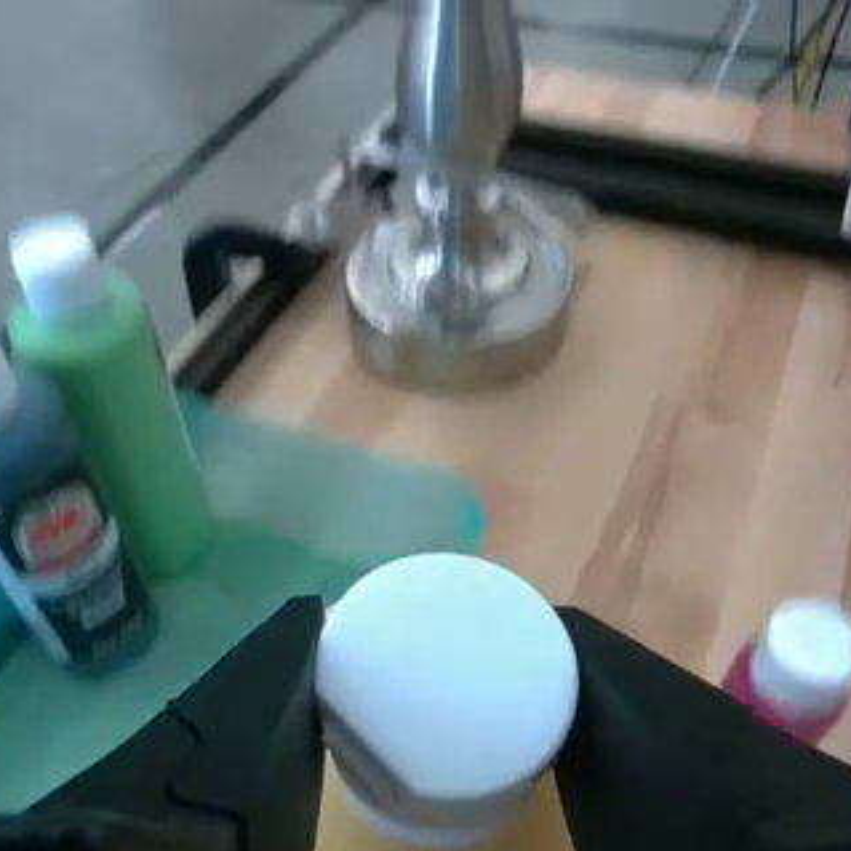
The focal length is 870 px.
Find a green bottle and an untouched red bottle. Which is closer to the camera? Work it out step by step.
Green bottle: at (84, 334), depth ≈ 29.3 cm
Untouched red bottle: at (793, 676), depth ≈ 24.3 cm
Comparison: 24.3 < 29.3
Closer: untouched red bottle
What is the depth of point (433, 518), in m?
0.341
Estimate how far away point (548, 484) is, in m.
0.416
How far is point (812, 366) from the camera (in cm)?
45.2
